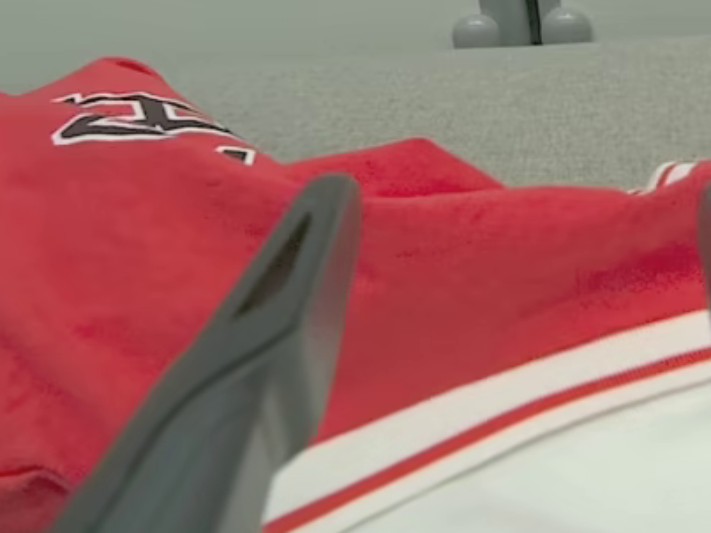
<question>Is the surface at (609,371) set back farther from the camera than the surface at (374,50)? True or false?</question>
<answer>false</answer>
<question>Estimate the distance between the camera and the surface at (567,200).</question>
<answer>approximately 0.19 meters</answer>
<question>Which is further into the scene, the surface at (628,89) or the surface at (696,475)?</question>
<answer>the surface at (628,89)</answer>
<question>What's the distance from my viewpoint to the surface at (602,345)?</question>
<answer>approximately 0.19 meters</answer>
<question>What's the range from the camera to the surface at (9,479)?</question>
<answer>approximately 0.19 meters</answer>
